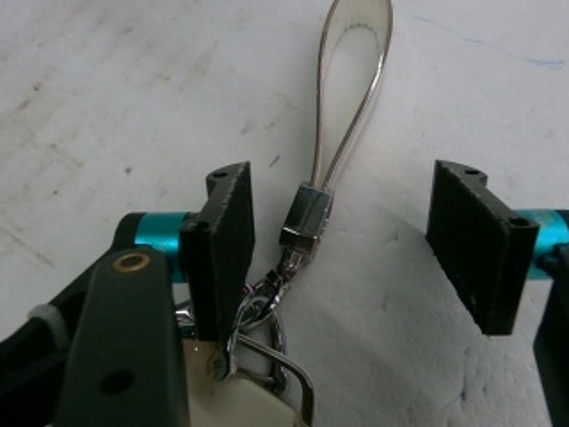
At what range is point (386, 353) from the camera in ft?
0.300

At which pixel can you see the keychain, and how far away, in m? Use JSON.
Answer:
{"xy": [304, 221], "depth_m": 0.091}

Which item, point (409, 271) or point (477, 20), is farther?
point (477, 20)

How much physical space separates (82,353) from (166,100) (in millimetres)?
92

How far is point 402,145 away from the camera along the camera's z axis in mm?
112

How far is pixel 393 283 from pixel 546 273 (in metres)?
0.036

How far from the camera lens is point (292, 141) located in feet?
0.378

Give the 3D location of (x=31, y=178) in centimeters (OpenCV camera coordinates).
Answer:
(-7.4, -1.0, 11.9)

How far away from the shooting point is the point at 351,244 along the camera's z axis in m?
0.102

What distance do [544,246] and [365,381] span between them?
0.162 ft

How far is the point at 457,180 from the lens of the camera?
0.080m

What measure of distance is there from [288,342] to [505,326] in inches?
1.91

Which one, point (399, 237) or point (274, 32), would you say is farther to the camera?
point (274, 32)

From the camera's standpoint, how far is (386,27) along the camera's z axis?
5.05 inches

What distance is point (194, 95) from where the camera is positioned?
12.5 centimetres

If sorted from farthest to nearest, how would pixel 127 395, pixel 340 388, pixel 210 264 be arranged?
pixel 340 388 → pixel 210 264 → pixel 127 395

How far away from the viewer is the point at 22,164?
12.1 centimetres

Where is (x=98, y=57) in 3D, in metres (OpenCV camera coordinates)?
(-0.062, -0.053, 0.134)
